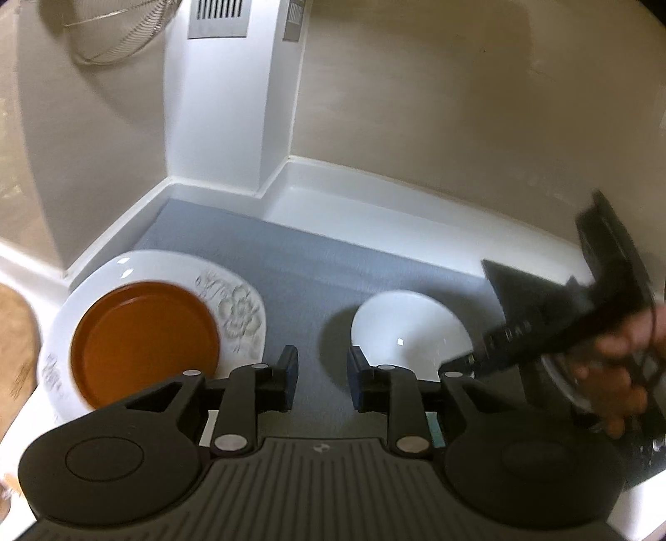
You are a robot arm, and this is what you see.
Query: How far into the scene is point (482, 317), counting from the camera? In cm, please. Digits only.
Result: 37.0
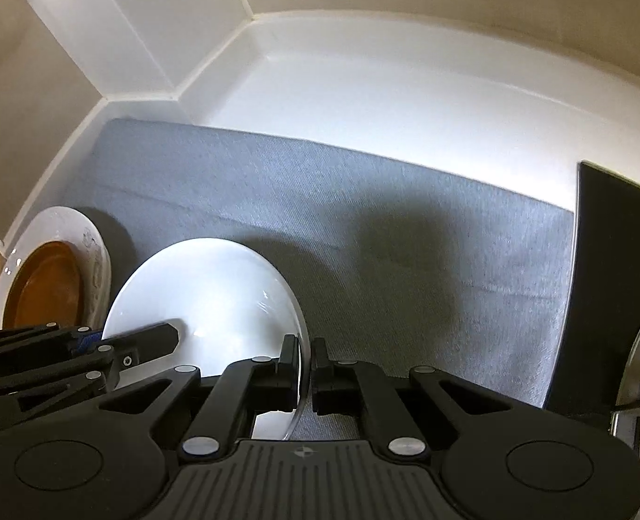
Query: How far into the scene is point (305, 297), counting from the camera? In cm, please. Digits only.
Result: 22.7
